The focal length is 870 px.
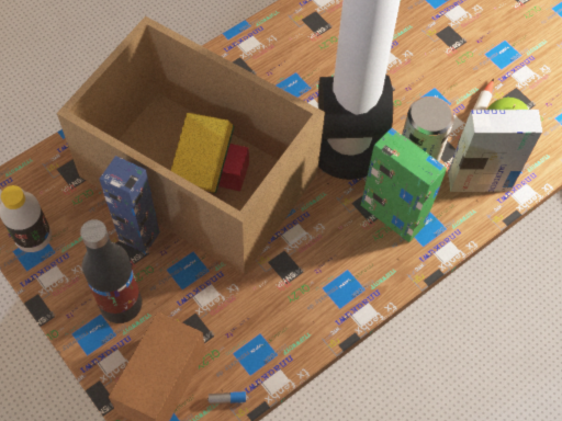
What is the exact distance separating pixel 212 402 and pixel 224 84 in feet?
1.470

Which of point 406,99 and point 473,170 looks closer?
point 473,170

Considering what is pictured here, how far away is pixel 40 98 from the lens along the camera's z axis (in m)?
2.217

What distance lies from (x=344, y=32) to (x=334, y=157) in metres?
0.253

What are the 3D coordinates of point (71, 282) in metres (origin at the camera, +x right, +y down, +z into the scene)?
(-0.298, 0.103, 1.243)

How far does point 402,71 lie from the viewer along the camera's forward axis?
56.28 inches

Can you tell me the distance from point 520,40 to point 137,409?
2.873ft

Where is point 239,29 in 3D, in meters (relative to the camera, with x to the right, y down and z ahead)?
(-0.069, -0.303, 1.462)

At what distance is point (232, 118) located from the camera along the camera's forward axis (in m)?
1.324

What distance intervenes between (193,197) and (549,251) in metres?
1.185

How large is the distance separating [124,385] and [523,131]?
0.623 m

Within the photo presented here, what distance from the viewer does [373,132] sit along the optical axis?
123.9cm

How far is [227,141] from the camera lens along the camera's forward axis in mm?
1263

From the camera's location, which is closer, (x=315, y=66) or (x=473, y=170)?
(x=473, y=170)

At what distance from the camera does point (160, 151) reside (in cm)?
134.4

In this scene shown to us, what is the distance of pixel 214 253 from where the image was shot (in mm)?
1254

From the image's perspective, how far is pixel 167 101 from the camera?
4.553ft

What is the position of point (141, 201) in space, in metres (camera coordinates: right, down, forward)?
(-0.185, -0.012, 1.154)

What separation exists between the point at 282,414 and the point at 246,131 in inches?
30.24

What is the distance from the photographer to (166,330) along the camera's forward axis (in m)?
1.126
